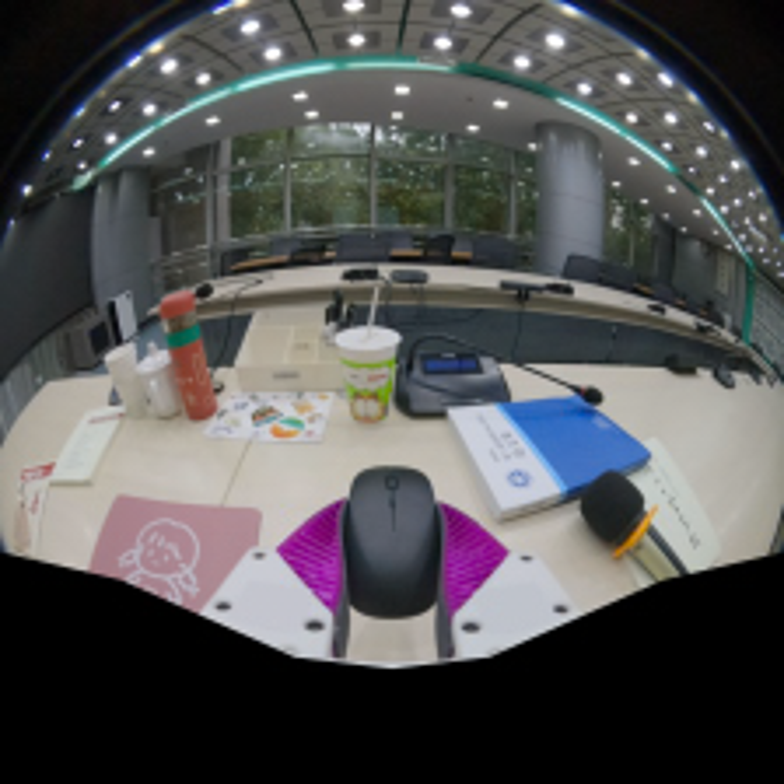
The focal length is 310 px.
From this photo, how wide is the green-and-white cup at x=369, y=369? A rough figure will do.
3 inches

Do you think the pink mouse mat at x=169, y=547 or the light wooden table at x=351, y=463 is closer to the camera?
the pink mouse mat

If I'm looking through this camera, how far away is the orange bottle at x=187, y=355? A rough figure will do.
16 inches

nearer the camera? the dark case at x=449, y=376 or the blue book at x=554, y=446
the blue book

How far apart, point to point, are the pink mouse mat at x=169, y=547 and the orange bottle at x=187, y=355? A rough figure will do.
12 inches

